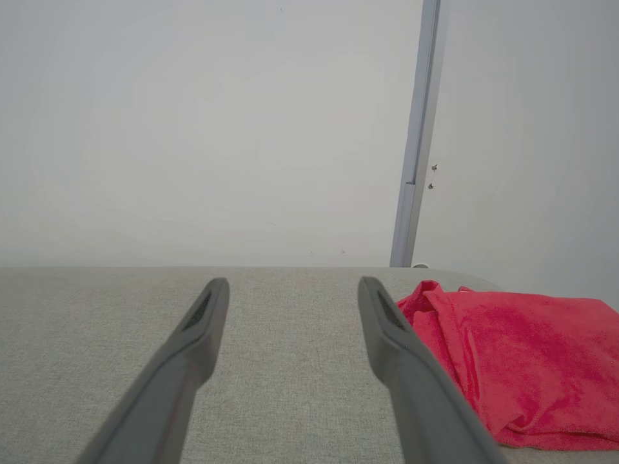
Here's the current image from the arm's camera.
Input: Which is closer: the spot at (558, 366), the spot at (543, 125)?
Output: the spot at (558, 366)
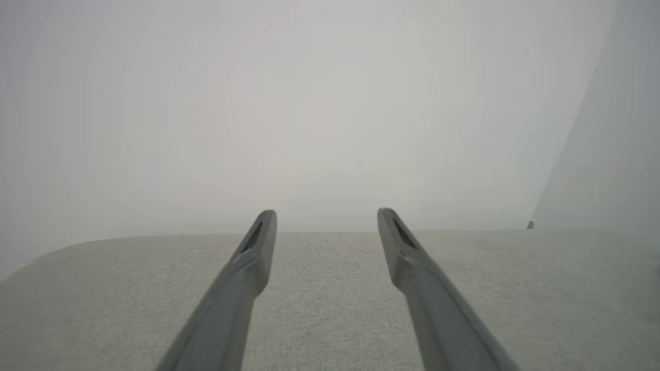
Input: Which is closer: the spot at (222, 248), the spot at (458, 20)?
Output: the spot at (222, 248)
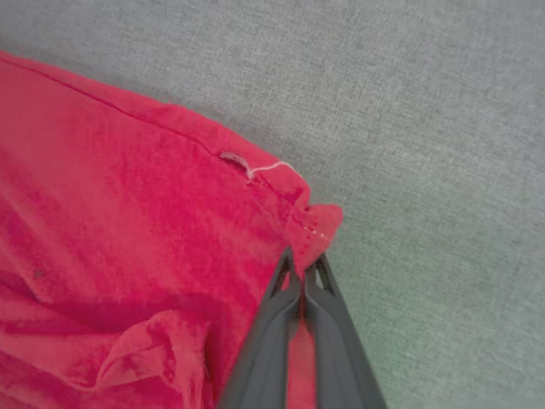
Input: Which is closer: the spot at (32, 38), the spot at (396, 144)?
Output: the spot at (396, 144)
